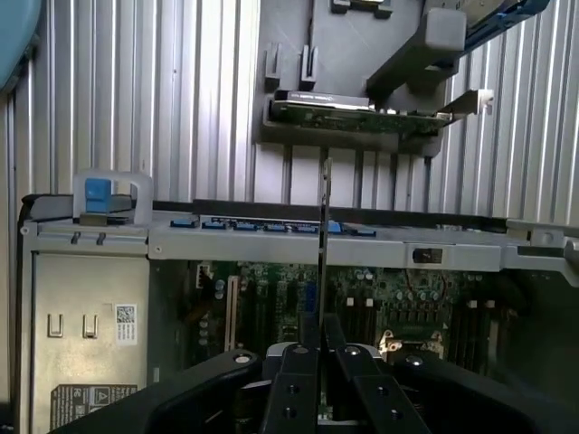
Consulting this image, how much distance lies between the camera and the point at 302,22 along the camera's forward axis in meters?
0.367

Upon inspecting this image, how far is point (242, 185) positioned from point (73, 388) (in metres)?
0.231

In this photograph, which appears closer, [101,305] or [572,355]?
[101,305]

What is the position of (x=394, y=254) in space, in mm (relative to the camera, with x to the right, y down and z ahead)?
(67, 21, 225)

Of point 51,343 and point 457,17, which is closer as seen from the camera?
point 51,343

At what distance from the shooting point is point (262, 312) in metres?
0.371

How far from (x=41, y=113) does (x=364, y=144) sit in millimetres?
332

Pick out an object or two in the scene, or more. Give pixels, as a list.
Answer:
- stick [324, 244]

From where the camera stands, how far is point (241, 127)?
1.230 ft

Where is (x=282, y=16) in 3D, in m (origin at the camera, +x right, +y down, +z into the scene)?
(-0.006, -0.211, 0.365)

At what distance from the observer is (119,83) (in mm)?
359

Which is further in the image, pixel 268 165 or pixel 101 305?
pixel 268 165

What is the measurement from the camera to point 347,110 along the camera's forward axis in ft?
1.000

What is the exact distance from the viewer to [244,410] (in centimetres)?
9.9

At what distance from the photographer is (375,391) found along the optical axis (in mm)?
83

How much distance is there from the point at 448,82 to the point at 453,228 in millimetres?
165

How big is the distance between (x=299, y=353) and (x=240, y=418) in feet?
0.080

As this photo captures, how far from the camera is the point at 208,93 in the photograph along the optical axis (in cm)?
36.9
